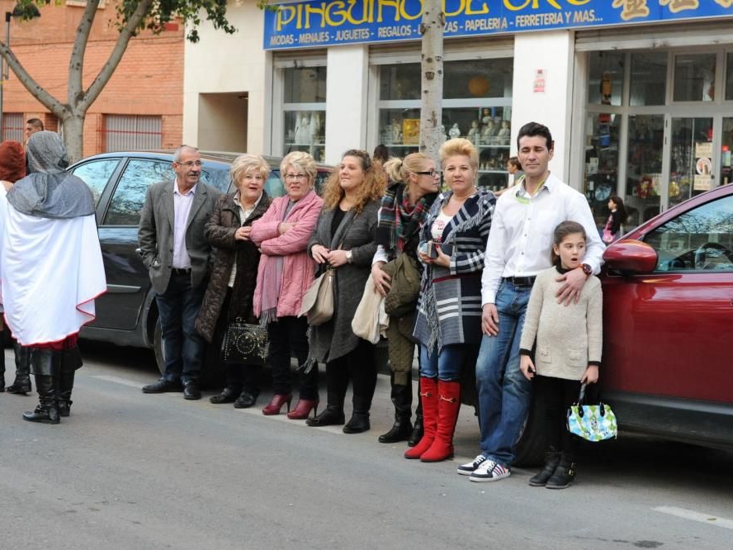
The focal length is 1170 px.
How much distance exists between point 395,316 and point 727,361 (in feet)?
6.83

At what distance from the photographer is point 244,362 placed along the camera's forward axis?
27.2 ft

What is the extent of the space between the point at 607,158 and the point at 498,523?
1210cm

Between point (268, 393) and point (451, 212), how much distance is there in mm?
2916

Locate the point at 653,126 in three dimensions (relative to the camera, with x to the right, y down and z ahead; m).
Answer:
(4.09, -2.11, 16.74)

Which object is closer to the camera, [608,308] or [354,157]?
[608,308]

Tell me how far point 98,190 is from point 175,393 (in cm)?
195

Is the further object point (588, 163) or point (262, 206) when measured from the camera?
point (588, 163)

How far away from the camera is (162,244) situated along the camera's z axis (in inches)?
337

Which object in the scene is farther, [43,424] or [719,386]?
[43,424]

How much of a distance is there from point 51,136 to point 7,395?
197cm

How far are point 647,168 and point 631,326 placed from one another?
36.6 ft

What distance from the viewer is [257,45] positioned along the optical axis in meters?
20.7

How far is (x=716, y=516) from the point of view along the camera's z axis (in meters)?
5.81

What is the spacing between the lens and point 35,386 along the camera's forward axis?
821cm

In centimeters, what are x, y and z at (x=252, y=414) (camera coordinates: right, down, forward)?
(-80, 97, 820)

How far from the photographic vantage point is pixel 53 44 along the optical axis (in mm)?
26514

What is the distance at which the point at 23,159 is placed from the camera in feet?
27.2

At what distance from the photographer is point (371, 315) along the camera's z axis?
23.7 ft

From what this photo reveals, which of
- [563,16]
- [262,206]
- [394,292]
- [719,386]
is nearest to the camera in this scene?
[719,386]

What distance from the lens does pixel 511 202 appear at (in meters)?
6.47

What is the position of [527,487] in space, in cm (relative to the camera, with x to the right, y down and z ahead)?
(86, 114, 630)

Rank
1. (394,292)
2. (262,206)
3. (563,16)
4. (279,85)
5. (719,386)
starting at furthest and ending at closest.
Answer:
(279,85) > (563,16) > (262,206) > (394,292) > (719,386)
